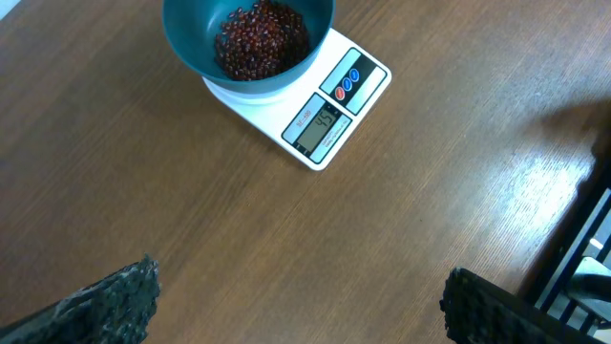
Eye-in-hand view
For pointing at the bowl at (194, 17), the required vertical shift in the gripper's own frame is up.
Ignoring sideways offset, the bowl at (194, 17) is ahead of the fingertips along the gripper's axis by 12.0 inches.
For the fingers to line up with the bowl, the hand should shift 4.8 inches left.
